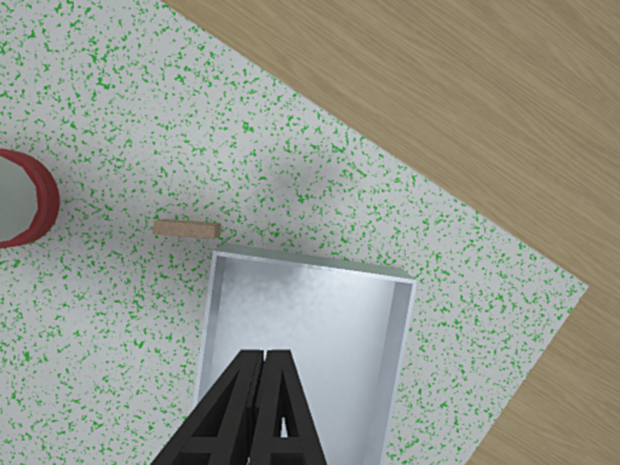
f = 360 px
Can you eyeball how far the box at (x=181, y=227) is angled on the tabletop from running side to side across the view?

~4 deg

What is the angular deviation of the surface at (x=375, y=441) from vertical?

~0 deg

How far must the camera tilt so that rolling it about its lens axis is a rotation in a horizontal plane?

~6 deg

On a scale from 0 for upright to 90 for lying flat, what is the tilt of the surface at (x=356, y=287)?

~90 deg

